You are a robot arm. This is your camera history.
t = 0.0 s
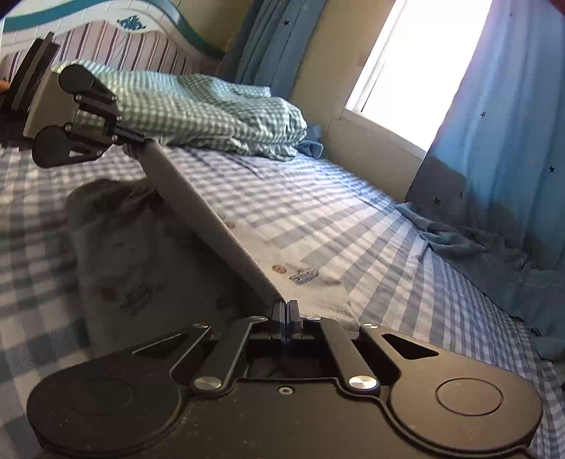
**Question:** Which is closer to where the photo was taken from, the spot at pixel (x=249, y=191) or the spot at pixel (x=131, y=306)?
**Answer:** spot at pixel (x=131, y=306)

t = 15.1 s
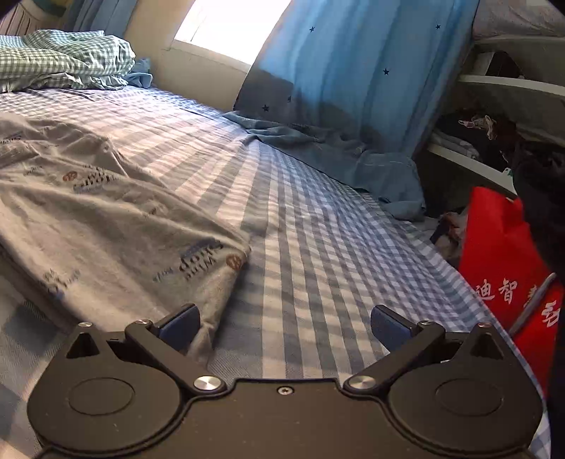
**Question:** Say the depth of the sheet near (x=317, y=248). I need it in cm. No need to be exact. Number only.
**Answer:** 35

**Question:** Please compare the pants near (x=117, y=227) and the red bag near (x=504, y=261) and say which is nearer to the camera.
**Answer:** pants

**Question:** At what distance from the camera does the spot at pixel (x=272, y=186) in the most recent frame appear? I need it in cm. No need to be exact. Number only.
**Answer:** 48

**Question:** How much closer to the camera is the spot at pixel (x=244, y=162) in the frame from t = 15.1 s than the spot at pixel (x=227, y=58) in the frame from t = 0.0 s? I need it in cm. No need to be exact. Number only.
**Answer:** 72

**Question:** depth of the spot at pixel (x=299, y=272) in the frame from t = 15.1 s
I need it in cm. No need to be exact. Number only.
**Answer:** 27

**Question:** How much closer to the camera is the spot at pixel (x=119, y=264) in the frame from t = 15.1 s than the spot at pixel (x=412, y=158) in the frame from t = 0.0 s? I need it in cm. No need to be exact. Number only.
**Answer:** 92

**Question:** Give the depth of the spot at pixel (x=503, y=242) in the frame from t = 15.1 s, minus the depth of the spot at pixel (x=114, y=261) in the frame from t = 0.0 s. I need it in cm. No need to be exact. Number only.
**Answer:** 15

